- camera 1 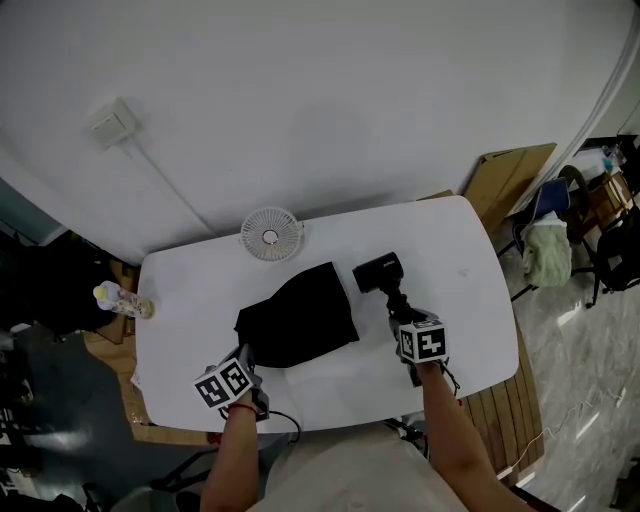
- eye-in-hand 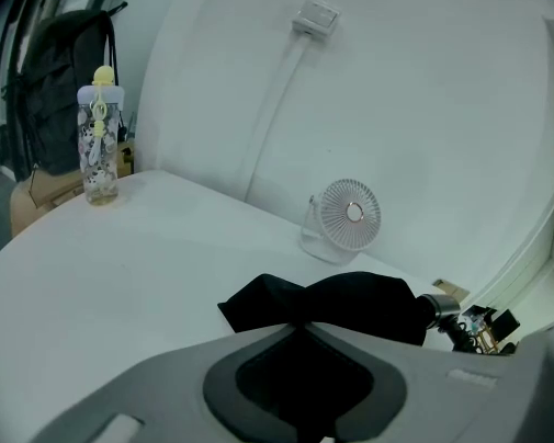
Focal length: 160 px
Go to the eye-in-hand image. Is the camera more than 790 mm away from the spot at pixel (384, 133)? Nope
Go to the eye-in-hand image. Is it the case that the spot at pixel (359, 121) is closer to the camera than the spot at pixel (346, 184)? Nope
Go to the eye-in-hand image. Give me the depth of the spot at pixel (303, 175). Roughly 454 mm.
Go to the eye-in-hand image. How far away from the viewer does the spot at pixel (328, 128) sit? 388 mm, roughly.
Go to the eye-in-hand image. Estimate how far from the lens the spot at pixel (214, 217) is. Maybe 347 mm.
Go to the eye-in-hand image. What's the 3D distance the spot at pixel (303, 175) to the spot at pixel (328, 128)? 141 mm or so.
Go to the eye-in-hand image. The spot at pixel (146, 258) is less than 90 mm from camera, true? Nope
